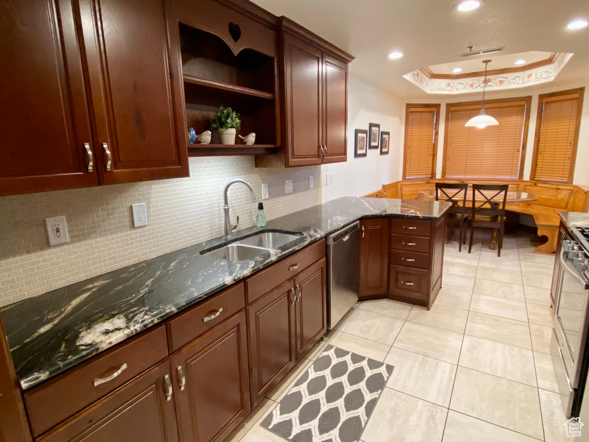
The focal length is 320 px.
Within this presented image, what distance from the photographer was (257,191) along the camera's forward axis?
2439 mm

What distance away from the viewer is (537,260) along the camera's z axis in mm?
3969

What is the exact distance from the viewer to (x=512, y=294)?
3100mm

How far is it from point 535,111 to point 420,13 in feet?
14.0

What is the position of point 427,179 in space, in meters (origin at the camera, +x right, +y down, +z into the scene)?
(2.49, -0.77, 5.89)

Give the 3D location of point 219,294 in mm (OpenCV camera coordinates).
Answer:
(-328, 323, 1380)

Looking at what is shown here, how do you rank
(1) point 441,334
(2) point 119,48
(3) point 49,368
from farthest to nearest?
(1) point 441,334 > (2) point 119,48 > (3) point 49,368

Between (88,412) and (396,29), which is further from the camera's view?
(396,29)

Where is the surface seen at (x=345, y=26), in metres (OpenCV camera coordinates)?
(0.36, -1.36, 2.22)

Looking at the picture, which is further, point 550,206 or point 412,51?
point 550,206

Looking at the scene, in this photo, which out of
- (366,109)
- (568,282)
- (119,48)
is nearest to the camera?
(119,48)

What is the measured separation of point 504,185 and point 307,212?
272 centimetres

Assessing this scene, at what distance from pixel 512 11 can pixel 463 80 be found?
3387 mm

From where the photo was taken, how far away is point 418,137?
575 centimetres

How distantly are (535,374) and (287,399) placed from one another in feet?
5.26

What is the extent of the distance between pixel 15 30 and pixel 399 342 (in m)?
2.65

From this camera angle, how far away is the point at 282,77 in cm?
214

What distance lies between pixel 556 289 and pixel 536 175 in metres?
3.46

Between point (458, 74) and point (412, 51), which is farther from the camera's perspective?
point (458, 74)

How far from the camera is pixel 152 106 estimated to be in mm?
1369

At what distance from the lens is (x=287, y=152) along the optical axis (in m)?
2.23

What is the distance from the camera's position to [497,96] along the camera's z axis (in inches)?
206

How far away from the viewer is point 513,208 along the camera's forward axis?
4.62 meters
